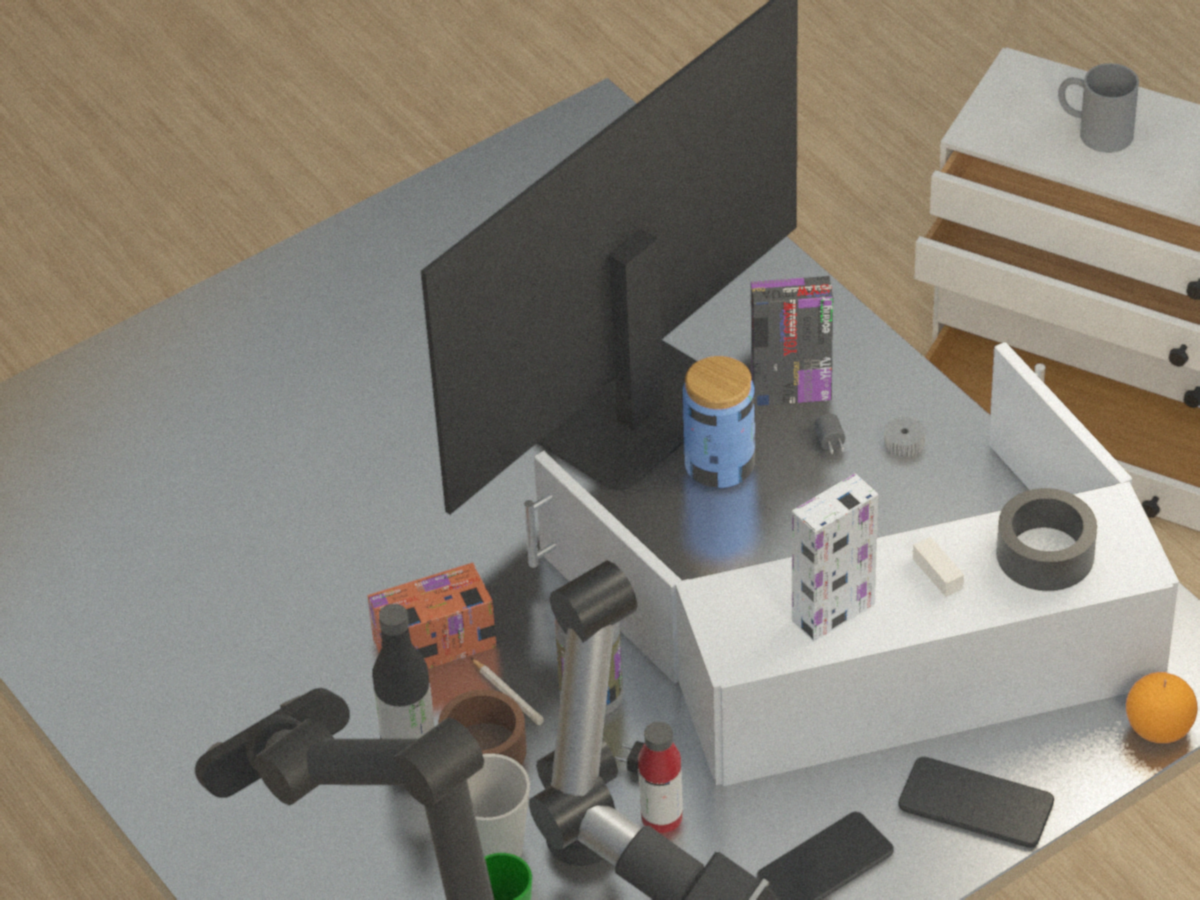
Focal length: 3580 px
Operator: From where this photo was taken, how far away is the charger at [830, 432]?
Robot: 4.17m
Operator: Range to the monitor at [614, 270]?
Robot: 4.03m
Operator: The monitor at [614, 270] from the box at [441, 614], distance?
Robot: 0.44m
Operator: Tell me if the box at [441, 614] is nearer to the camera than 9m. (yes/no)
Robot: Yes
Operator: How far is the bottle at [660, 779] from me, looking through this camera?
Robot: 3.75m
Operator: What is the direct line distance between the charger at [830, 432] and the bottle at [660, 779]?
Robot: 0.59m
